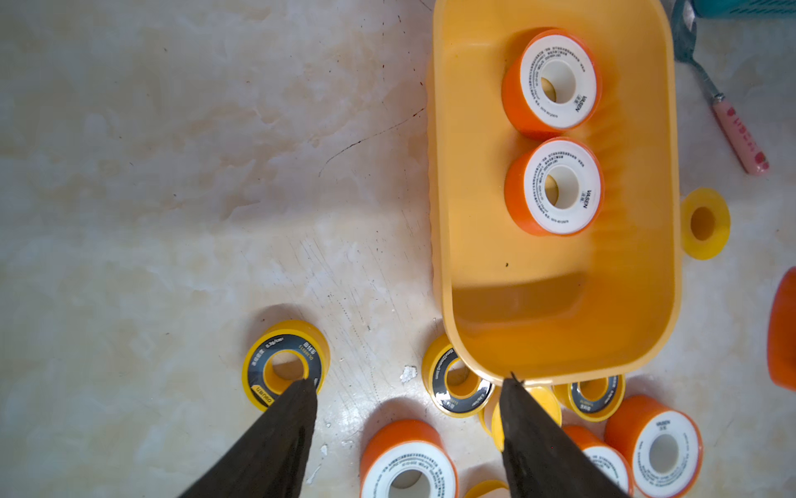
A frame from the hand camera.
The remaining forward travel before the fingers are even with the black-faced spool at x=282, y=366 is three inches.
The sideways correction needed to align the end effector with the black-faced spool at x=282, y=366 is three inches to the left.
